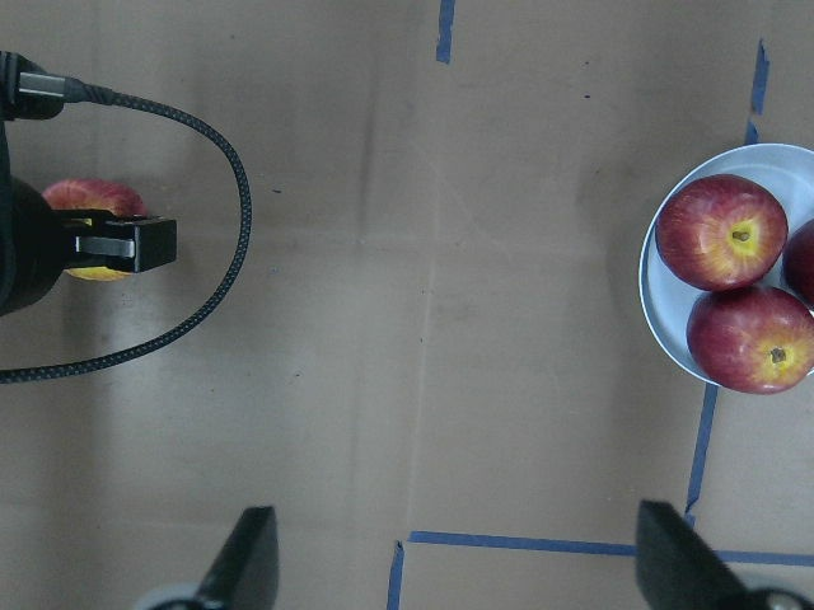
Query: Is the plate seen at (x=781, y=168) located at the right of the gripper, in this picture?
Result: yes
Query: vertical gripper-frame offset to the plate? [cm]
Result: 13 up
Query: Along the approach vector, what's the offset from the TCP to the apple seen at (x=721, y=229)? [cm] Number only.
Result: 23
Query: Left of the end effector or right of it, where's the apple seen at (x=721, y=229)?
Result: right
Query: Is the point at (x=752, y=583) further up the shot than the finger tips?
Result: no
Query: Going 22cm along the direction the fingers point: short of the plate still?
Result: yes
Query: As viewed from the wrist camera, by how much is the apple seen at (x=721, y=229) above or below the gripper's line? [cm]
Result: 8 up
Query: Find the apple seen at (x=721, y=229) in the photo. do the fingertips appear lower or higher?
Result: lower
